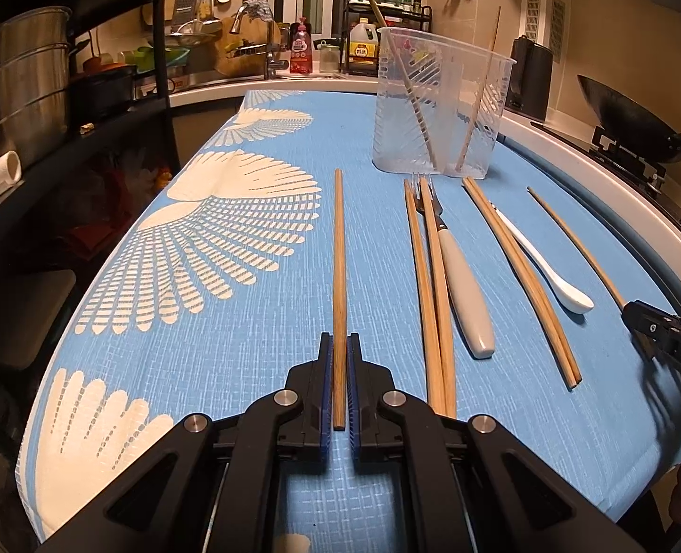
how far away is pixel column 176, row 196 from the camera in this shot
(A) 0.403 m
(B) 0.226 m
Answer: (B)
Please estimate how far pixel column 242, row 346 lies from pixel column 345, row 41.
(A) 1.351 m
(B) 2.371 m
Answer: (A)
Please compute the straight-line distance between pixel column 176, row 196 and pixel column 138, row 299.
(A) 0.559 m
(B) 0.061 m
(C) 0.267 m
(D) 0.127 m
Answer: (D)
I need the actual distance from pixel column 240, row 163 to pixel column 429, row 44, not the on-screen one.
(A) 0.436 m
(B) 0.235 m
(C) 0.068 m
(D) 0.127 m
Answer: (B)
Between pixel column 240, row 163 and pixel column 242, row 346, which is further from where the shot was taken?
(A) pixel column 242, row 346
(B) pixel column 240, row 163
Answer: (B)
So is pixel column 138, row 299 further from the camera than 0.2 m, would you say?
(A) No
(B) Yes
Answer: (A)
